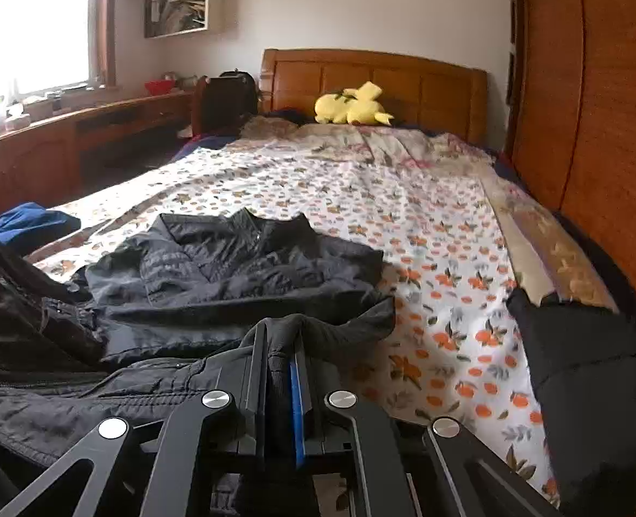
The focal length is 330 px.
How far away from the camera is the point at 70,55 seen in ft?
4.489

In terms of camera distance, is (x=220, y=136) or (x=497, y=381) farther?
(x=220, y=136)

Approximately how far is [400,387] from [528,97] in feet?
5.378

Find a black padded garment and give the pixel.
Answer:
(599,392)

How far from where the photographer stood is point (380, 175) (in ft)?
3.770

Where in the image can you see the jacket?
(225, 261)

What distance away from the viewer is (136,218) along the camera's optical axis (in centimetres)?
73.0

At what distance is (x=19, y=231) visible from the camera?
1.671ft

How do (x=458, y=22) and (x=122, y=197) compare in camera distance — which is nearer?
(x=122, y=197)

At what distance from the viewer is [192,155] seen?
1325 mm

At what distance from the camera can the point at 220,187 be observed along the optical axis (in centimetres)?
94.6

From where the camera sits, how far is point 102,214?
755mm

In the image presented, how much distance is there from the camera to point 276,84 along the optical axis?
198.9 cm

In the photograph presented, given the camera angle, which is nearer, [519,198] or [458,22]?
[519,198]

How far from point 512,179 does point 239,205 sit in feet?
3.834

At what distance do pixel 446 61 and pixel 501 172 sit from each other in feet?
3.105

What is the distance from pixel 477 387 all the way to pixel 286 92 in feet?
6.868

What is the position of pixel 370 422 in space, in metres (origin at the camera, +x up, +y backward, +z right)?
(-0.038, -0.070, 0.013)

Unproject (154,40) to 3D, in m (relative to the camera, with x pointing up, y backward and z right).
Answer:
(1.673, -1.906, -1.195)
